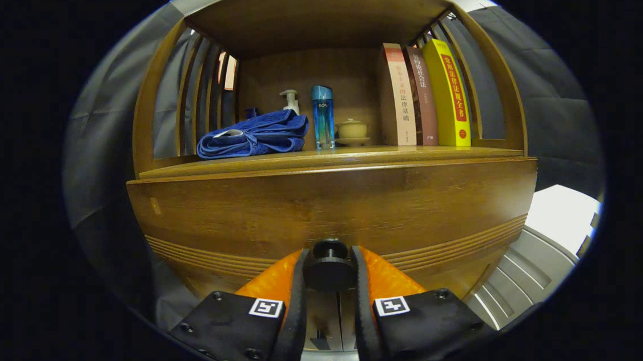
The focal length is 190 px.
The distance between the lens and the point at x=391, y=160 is 6.1 inches.
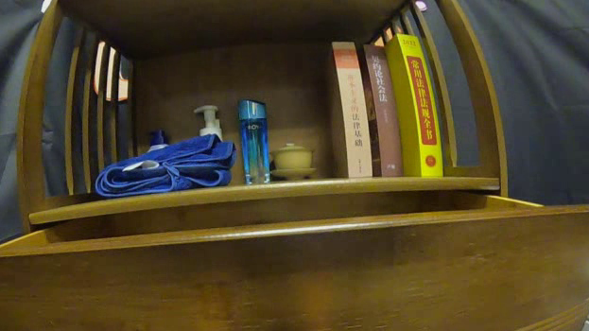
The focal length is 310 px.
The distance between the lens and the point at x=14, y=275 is 4.5 inches.
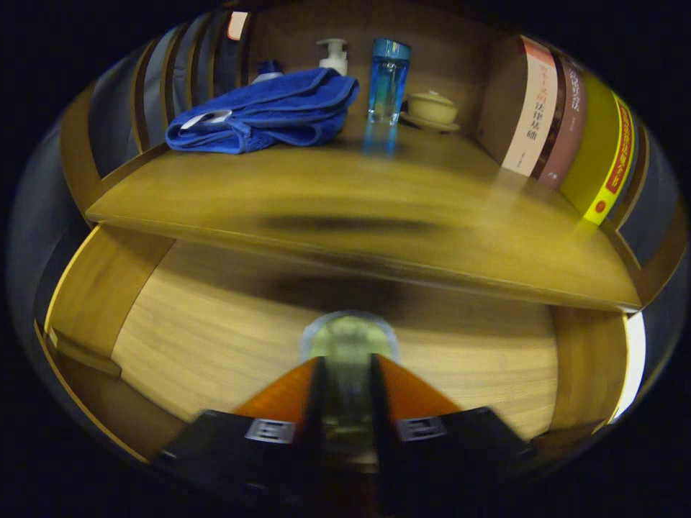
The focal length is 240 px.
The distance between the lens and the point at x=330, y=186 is 5.4 inches.
